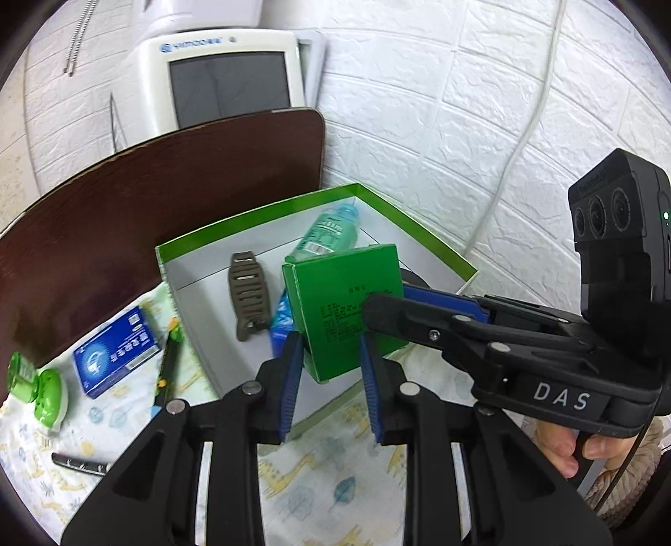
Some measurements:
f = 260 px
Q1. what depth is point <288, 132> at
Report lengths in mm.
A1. 269 millimeters

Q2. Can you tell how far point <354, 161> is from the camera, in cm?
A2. 34.4 centimeters

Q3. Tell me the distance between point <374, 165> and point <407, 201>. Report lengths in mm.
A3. 68 millimeters

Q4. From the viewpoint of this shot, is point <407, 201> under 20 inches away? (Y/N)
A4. Y

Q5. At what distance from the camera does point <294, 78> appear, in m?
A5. 0.274 meters

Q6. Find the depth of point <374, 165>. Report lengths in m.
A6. 0.328 meters

